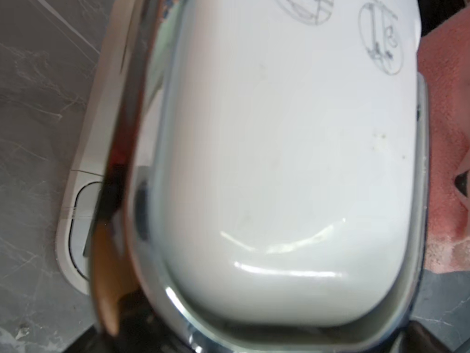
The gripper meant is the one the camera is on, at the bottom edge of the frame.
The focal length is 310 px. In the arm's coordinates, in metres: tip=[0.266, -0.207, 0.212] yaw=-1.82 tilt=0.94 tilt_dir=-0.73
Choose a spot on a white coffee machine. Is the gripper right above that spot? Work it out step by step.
White coffee machine: pixel (281, 159)
Where the gripper would land: (128, 299)
Offset right in the image ≈ -0.016 m, after correcting for the viewing angle (in raw pixels, the point is right of the landing spot)
Offset up in the image ≈ 0.041 m
Image right, in the arm's axes = (cos(yaw), sin(yaw)) = (cos(-1.82), sin(-1.82)) = (-0.247, -0.969)
Image up, in the arm's axes = (-sin(yaw), cos(yaw)) = (0.969, -0.247)
Move = offset right × image right + offset up × image up = -0.016 × (-0.247, -0.969) + 0.041 × (0.969, -0.247) = (0.044, 0.005) m
New position = tip + move = (0.266, -0.207) + (0.044, 0.005) = (0.310, -0.202) m
Distance to move = √(0.044² + 0.005²) = 0.044 m
Lined up (within 0.02 m)? 0.044 ≥ 0.02, so no
